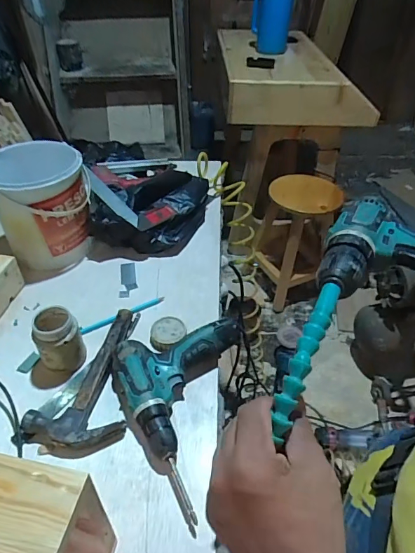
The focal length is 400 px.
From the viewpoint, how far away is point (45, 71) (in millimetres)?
1913

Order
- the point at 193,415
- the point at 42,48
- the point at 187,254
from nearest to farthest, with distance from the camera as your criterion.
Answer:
the point at 193,415, the point at 187,254, the point at 42,48

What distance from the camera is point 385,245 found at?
0.376 metres

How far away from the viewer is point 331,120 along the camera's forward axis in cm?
152.3

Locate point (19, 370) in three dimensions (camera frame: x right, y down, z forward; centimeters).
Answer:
(-29.4, 14.7, 61.4)

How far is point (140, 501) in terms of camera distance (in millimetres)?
483

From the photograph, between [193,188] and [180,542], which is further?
[193,188]

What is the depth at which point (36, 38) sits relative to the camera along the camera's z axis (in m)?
1.798

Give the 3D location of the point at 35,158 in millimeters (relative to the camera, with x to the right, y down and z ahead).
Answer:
(-319, -219, 736)

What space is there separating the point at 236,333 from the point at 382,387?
3.300 ft

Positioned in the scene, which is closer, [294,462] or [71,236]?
[294,462]

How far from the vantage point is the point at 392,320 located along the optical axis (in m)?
1.335

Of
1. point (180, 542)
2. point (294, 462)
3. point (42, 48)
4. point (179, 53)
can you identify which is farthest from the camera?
point (179, 53)

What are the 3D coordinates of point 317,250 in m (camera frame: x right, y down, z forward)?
(0.563, -0.131, 2.037)

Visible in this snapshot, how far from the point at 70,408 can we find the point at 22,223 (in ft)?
1.195

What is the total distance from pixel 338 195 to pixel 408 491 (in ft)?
4.538

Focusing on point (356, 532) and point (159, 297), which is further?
point (159, 297)

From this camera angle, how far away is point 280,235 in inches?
76.17

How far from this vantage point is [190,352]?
596 mm

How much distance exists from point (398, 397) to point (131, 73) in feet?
6.662

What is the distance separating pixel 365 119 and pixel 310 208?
16.56 inches

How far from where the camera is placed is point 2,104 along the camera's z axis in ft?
4.719

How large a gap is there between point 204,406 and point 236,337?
4.63 inches
